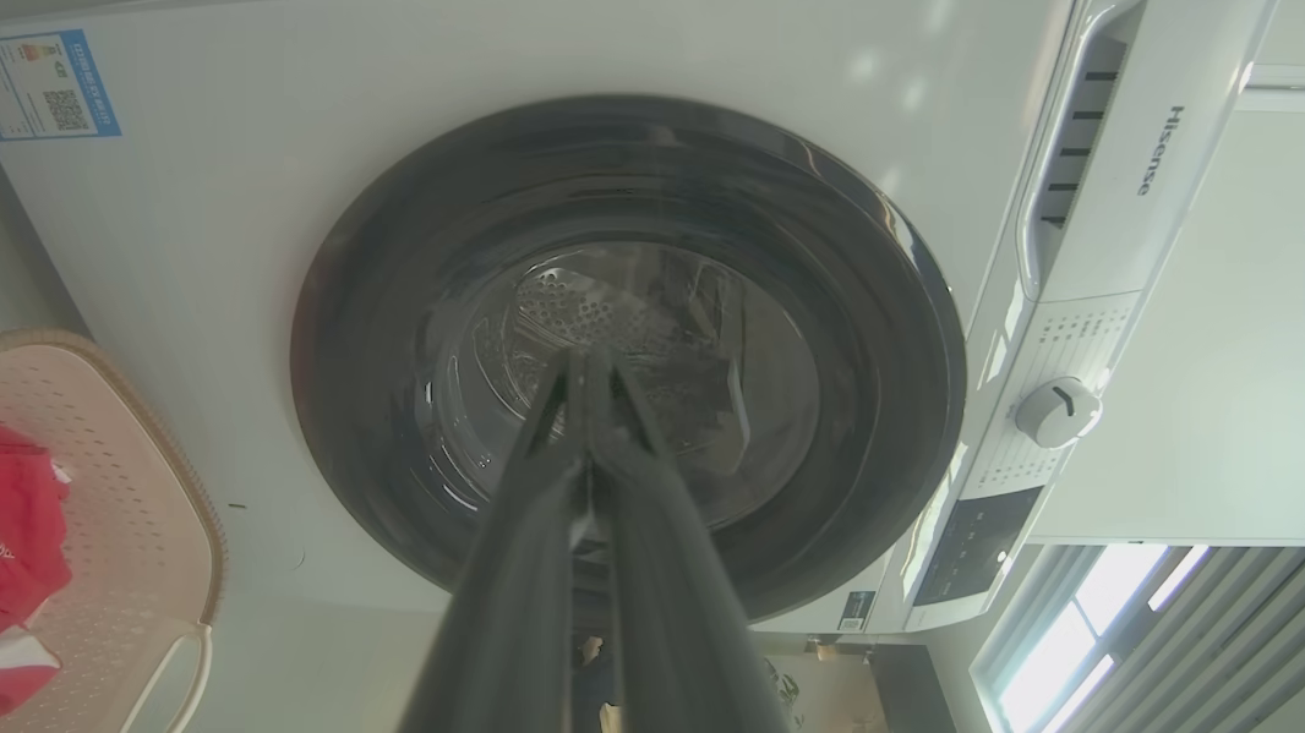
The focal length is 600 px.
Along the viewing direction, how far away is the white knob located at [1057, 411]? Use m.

About 0.460 metres.

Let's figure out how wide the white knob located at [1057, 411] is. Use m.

About 0.059 metres.

